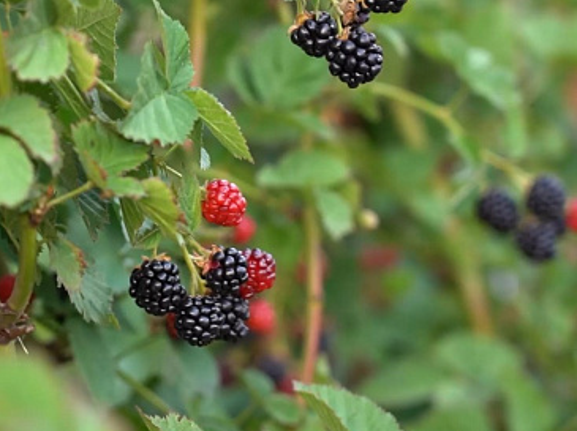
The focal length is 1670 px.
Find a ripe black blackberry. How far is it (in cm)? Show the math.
Position in the image: (157, 286)
Opposite edges: (139, 266), (176, 308)
Size in pixels = √((176 − 139)² + (308 − 266)²) = 56 px
True size ≈ 2.3 cm
Depth = focal length × true size / size in pixels = 1670 × 2.3 / 56 = 68.6 cm
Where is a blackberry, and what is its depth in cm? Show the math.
Position in the image: (356, 57)
Opposite edges: (342, 81), (370, 32)
Size in pixels = √((370 − 342)² + (81 − 32)²) = 56 px
True size ≈ 2.3 cm
Depth = focal length × true size / size in pixels = 1670 × 2.3 / 56 = 68.6 cm
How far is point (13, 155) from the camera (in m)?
0.582
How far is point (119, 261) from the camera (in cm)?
84.2
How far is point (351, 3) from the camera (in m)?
0.688
